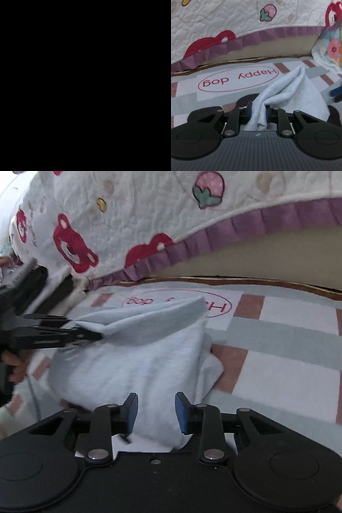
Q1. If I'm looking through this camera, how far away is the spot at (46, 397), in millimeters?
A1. around 342 mm

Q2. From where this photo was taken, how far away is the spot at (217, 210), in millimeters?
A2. around 283 mm

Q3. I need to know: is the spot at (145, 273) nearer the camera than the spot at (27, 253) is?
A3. yes

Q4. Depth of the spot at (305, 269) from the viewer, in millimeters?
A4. around 271 mm

